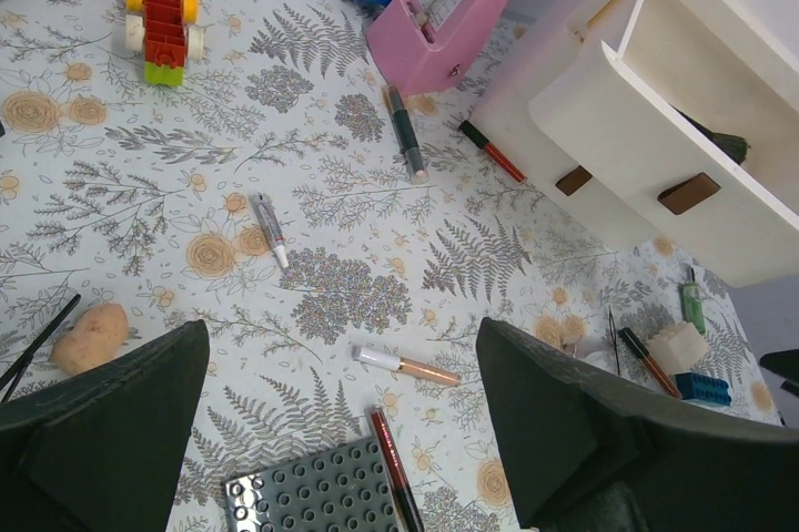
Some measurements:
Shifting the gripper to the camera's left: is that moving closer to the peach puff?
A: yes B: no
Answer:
A
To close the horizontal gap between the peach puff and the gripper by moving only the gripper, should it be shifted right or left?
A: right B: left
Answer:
B
